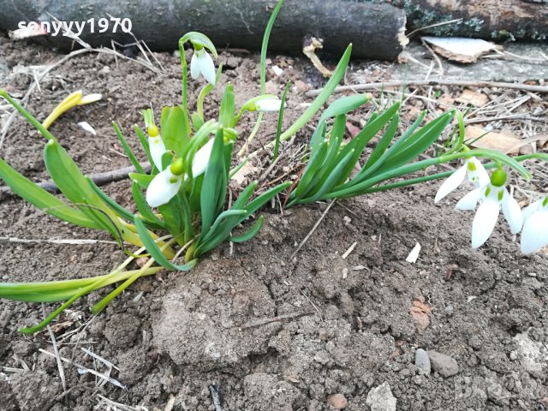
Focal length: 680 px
Q: What's the distance to the wood chip near [461, 48] from the camera position, in metres? Roughly is fine.
A: 0.55
Q: What's the distance to the white snowdrop petal near [485, 222] from the camera position, in metres? Roughly is fine.
A: 0.28
Q: What's the distance to the green leaf near [213, 183] from the camera position, in metres? Roughly is fine.
A: 0.29
Q: What's the distance to the point at [26, 148] from the camera position, in metres? Roughly is fine.
A: 0.41
Q: What's the distance to the point at [352, 34] from the camera position, in metres? Roughly is fine.
A: 0.51
Q: What's the distance to the point at [84, 312] from the camera position, in metres? Roughly is fine.
A: 0.34
Q: How far is the point at [266, 294] from where the picture was taken, in metres? Roughly is fine.
A: 0.34
Q: How far are the point at [266, 294] and the white snowdrop petal near [485, 222] from each other, in metres? Roughly is fine.
A: 0.11
